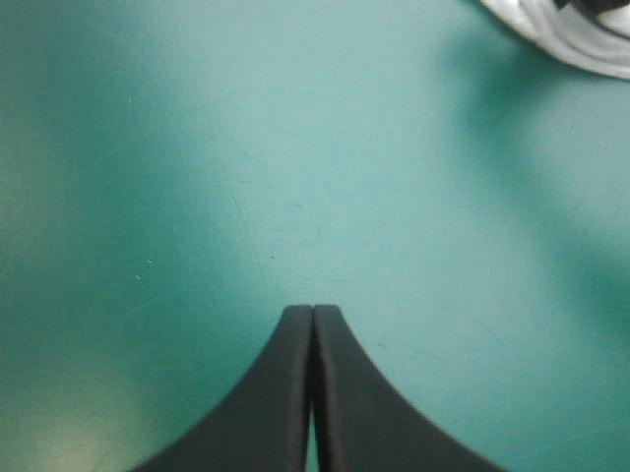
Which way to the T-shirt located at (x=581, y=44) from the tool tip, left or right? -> right
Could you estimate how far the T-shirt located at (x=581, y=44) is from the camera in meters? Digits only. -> 0.409
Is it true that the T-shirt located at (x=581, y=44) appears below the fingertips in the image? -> no
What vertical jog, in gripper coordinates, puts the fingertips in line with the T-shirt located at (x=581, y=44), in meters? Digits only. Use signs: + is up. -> 0.057
